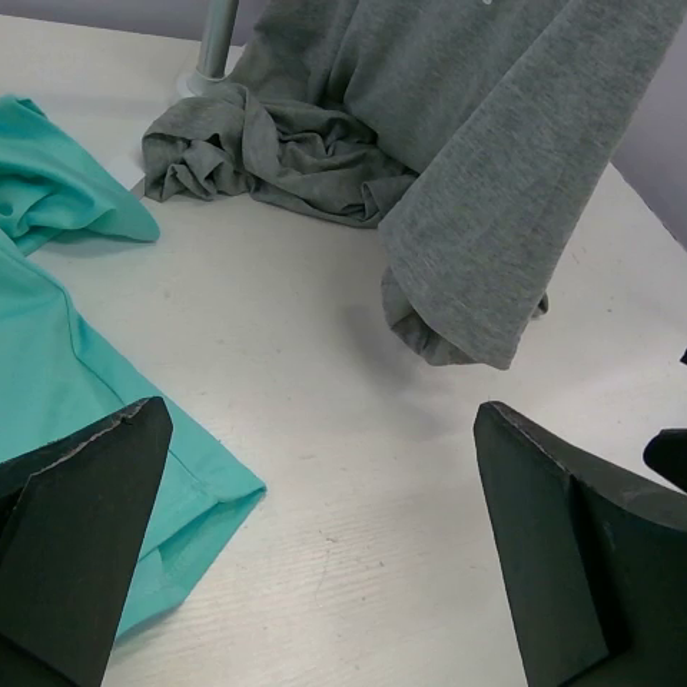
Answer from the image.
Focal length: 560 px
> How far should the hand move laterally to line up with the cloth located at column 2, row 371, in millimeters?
193 to the left
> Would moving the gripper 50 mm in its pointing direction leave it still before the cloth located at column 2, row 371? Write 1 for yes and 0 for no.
1
